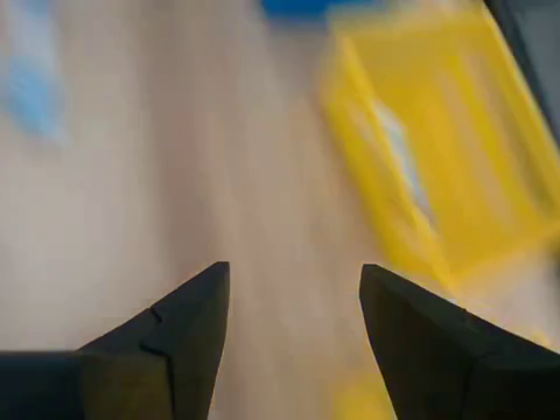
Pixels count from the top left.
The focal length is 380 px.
Robot, how far are your fingertips from the yellow trays at column 457, row 152? about 8.1 inches
